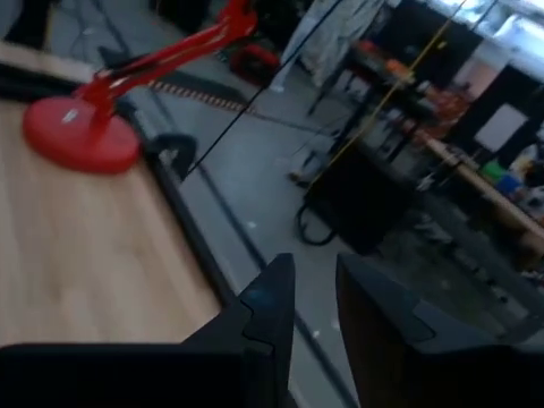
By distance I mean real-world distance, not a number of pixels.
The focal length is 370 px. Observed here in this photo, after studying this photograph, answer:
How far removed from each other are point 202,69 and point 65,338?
140.46 inches

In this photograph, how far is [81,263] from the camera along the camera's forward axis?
37.7 centimetres

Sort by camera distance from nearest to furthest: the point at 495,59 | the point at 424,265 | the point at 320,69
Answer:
1. the point at 424,265
2. the point at 495,59
3. the point at 320,69

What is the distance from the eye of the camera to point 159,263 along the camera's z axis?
1.410 feet

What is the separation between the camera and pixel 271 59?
3.694 metres

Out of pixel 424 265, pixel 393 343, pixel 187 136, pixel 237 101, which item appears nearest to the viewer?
pixel 393 343

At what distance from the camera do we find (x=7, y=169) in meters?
0.419

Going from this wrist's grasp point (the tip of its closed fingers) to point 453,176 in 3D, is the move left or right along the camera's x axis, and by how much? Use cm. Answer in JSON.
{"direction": "right", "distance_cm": 113.2}

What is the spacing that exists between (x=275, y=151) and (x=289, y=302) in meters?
2.998

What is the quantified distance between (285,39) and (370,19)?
1451mm

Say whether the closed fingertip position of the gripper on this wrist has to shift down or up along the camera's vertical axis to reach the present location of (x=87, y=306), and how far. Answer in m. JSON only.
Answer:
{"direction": "down", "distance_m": 0.077}

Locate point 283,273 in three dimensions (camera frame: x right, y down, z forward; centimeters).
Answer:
(0.3, 1.7, 8.9)

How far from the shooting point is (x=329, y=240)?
7.601 feet

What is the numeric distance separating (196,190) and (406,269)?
62.51 inches

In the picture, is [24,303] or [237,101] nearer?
[24,303]

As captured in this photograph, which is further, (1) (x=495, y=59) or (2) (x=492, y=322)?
(1) (x=495, y=59)

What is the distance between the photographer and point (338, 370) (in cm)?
158.5

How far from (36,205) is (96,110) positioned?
175 millimetres

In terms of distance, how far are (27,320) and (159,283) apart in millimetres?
128

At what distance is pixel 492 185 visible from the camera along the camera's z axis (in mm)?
2285

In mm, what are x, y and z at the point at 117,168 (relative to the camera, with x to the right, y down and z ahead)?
(-211, -49, 505)

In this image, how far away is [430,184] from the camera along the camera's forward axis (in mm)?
2388

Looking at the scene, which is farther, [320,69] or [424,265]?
[320,69]

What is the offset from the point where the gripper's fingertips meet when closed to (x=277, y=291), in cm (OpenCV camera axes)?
(-1.2, 0.0, -3.1)

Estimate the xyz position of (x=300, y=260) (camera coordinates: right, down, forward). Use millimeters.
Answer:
(163, 314, 2056)

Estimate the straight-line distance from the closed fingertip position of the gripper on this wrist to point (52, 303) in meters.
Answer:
0.313

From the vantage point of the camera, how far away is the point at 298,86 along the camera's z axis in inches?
198.63
